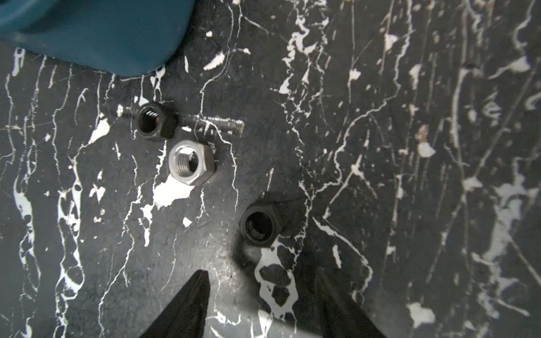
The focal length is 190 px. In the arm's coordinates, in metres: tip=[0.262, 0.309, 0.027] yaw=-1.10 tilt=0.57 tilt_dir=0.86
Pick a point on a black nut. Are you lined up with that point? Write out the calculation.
Black nut: at (260, 223)
Going straight down, the gripper lands at: (269, 268)
Offset right in the image ≈ -0.005 m
Offset up in the image ≈ 0.024 m
Image right, in the arm's axes = (cos(yaw), sin(yaw)) = (cos(-1.10), sin(-1.10)) = (0.454, -0.891)
Image up, in the arm's axes = (-sin(yaw), cos(yaw)) = (0.891, 0.454)
Move = offset right × image right + offset up × image up = -0.005 × (0.454, -0.891) + 0.024 × (0.891, 0.454) = (0.019, 0.015) m
Goal = tip + move = (0.262, 0.309) + (0.019, 0.015) = (0.281, 0.324) m
Length of the move = √(0.019² + 0.015²) = 0.024 m
Lined up (within 0.02 m)? 0.024 ≥ 0.02, so no
